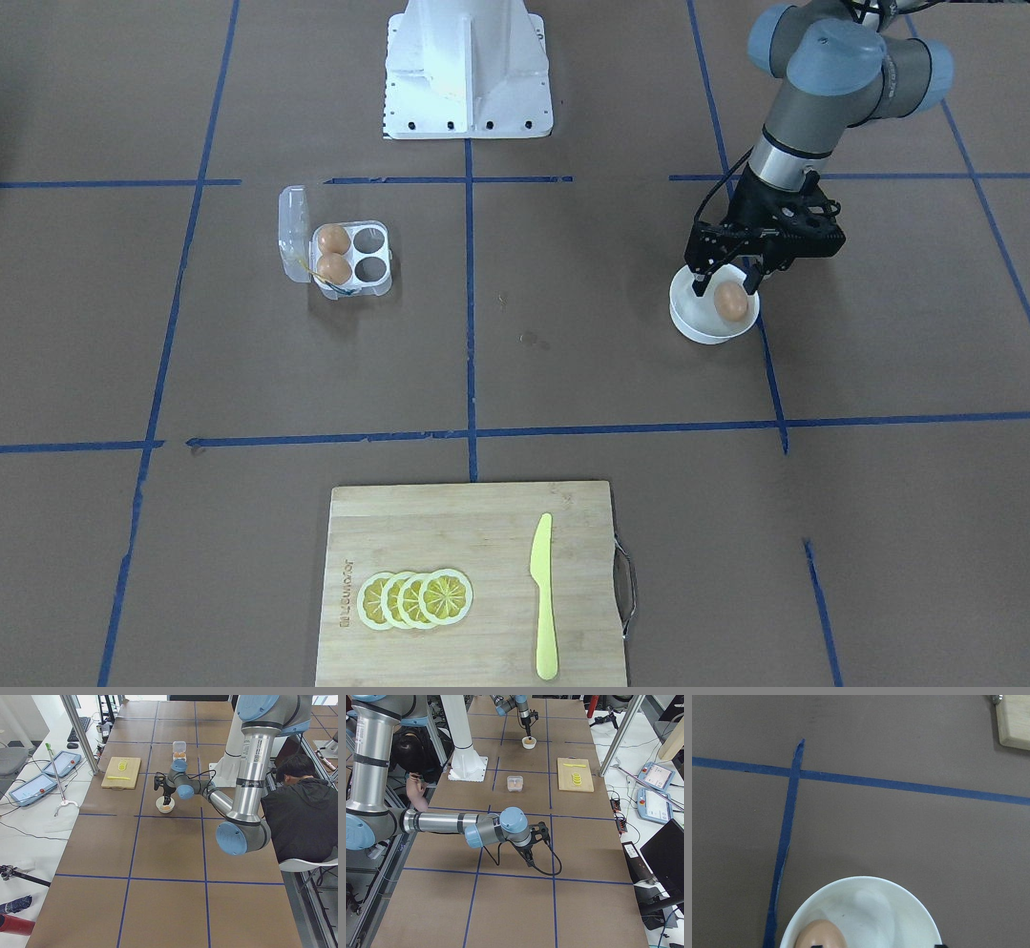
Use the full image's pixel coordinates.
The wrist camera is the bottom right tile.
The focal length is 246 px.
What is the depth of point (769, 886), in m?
0.22
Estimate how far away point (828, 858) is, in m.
0.24
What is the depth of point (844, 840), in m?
0.24
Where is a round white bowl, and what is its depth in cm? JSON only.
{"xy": [865, 901], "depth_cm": 21.6}
